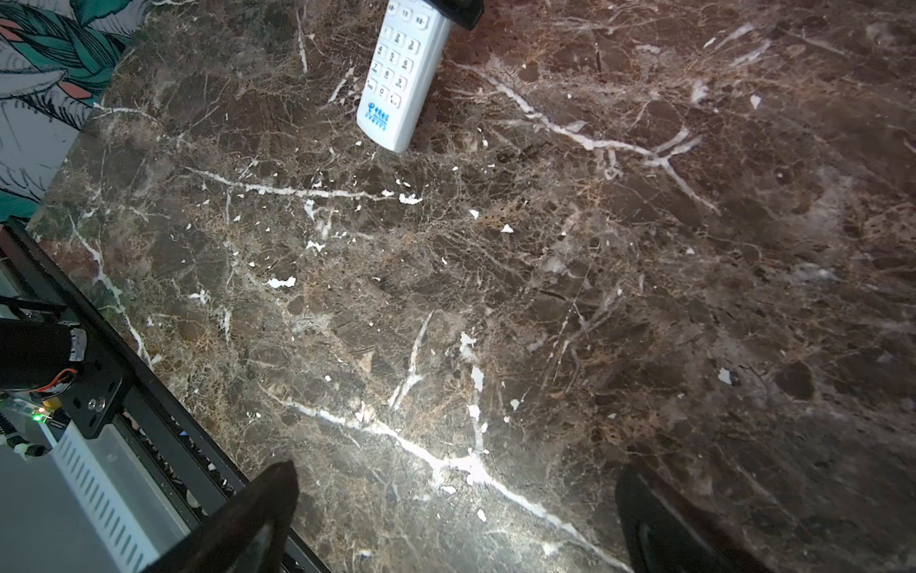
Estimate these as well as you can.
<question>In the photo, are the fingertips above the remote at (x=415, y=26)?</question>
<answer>Nope</answer>
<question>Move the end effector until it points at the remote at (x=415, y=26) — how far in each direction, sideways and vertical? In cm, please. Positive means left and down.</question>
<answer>2.3, -14.1</answer>
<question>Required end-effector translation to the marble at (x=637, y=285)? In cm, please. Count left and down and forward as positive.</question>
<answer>-11.5, -0.5, 11.6</answer>
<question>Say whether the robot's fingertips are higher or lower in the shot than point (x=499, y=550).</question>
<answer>Higher</answer>
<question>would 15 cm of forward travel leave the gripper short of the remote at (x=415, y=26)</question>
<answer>Yep</answer>
